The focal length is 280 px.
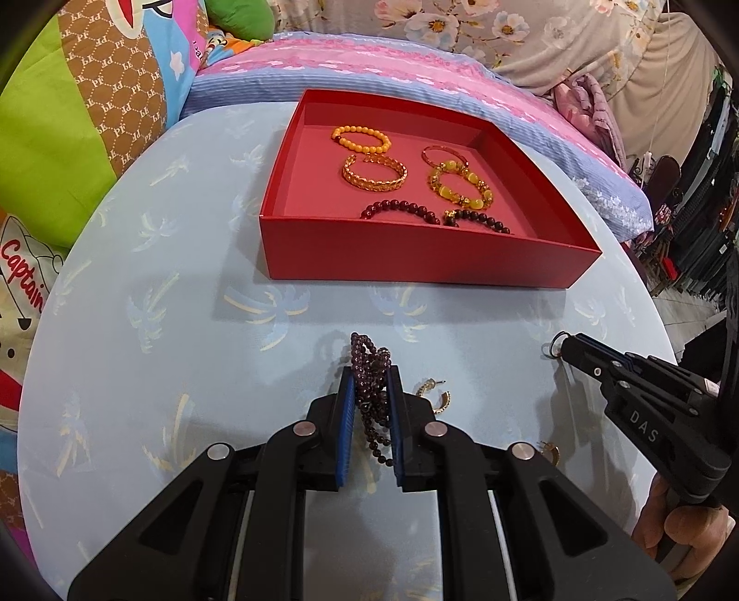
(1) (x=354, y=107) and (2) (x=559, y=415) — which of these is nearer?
(2) (x=559, y=415)

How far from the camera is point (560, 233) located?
210 millimetres

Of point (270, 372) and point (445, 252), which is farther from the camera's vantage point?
point (445, 252)

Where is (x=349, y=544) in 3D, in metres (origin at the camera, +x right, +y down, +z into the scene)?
(-0.009, 0.111, 0.093)

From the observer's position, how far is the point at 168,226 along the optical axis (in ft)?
0.573

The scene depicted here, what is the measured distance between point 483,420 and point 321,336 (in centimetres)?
10.1

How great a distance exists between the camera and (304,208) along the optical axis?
0.657 ft

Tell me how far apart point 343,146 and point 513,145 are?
194 millimetres

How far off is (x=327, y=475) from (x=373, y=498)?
0.068 meters

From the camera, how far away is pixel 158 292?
0.475ft

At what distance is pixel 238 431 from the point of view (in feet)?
0.378

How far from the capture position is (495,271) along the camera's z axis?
175 millimetres

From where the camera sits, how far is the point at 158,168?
21.5cm

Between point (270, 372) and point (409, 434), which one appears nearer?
point (409, 434)

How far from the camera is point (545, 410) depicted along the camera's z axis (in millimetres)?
145

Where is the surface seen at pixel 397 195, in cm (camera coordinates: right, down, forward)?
(2.4, -9.0, 23.1)

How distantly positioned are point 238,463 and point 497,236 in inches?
6.21
